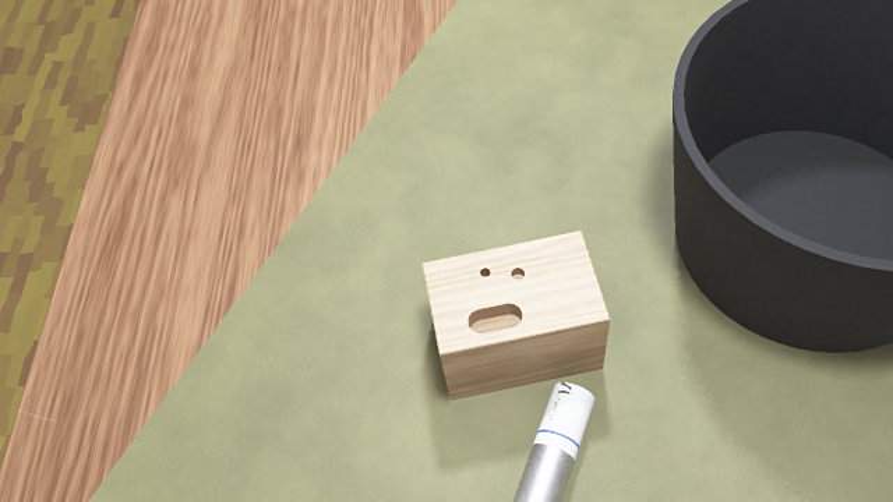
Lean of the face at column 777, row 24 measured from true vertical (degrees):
8 degrees
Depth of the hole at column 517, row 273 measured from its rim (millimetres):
5 millimetres
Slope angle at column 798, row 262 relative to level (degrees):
83 degrees
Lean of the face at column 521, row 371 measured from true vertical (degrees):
0 degrees
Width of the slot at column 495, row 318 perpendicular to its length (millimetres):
11 millimetres
